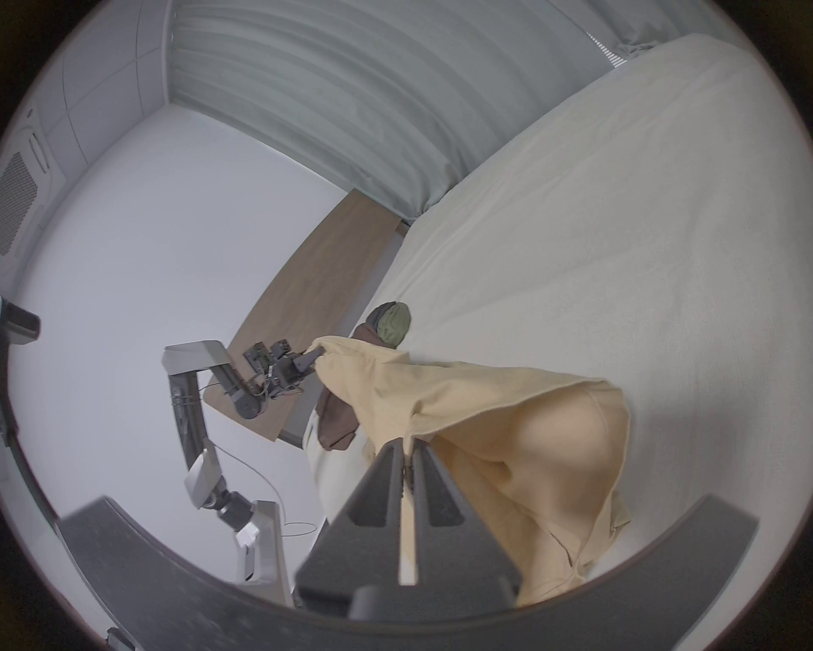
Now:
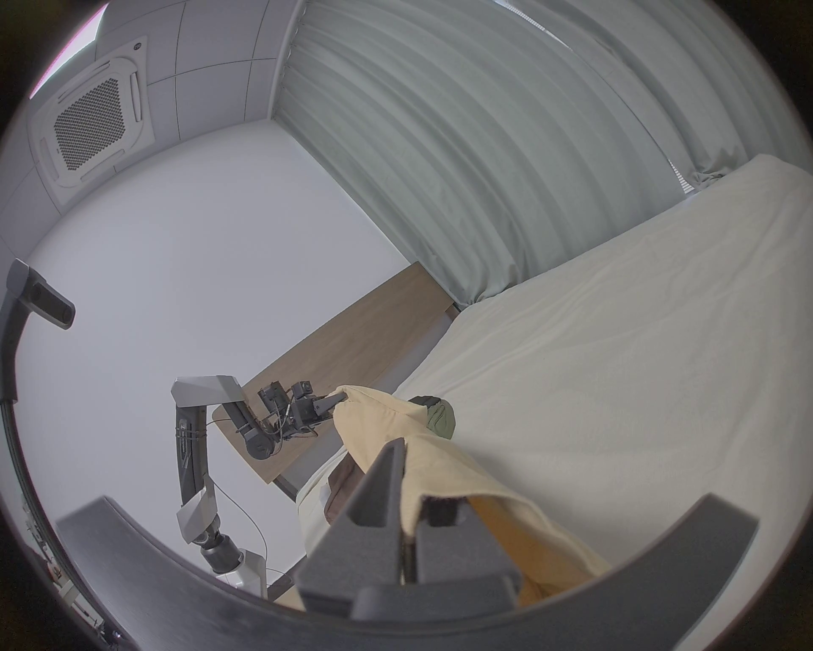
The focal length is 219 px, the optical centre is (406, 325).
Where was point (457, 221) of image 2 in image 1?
[382, 135]
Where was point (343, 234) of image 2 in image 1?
[271, 184]
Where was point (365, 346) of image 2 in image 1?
[322, 283]
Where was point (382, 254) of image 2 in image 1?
[316, 191]
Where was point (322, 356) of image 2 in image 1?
[283, 305]
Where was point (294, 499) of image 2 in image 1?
[300, 446]
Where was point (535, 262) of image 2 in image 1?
[470, 156]
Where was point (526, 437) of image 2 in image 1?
[468, 299]
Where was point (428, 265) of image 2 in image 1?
[365, 188]
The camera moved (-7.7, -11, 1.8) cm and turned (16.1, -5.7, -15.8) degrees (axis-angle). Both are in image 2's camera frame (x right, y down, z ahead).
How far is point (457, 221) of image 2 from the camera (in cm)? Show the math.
Match in image 1: (382, 135)
Lens distortion: too large to triangulate
Depth by eye ≈ 117.4 cm
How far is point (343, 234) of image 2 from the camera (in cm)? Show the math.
Match in image 1: (271, 184)
Lens distortion: too large to triangulate
Depth by eye ≈ 138.3 cm
